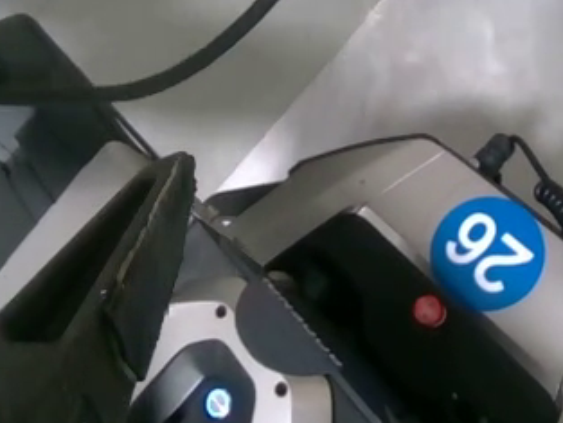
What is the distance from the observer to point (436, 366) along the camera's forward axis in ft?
1.531

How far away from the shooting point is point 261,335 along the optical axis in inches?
12.77

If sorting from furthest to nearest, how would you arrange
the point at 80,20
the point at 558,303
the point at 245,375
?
1. the point at 80,20
2. the point at 558,303
3. the point at 245,375

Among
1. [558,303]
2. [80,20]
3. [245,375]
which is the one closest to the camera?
[245,375]

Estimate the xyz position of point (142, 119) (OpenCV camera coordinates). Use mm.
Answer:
(-188, -129, 856)

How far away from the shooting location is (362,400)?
299 millimetres

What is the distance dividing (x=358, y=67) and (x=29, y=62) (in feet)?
1.858

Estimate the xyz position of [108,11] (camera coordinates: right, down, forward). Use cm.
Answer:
(-19.4, -23.0, 70.2)

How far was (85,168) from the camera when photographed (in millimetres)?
408

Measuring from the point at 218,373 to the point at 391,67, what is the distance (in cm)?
67.6

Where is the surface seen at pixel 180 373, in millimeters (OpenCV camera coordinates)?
(-53, 89, 342)

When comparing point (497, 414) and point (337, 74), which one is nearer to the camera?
point (497, 414)

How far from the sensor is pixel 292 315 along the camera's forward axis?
0.328m

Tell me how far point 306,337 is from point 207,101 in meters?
0.620

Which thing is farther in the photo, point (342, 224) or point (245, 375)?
point (342, 224)

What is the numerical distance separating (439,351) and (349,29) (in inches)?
23.98

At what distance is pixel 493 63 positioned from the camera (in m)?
0.800

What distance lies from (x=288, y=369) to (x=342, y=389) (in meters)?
0.030

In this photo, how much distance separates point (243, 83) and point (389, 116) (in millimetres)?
225

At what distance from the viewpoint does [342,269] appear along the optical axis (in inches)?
20.56

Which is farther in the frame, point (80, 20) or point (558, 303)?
point (80, 20)

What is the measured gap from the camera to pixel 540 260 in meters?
0.456

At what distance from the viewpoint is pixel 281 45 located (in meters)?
0.875
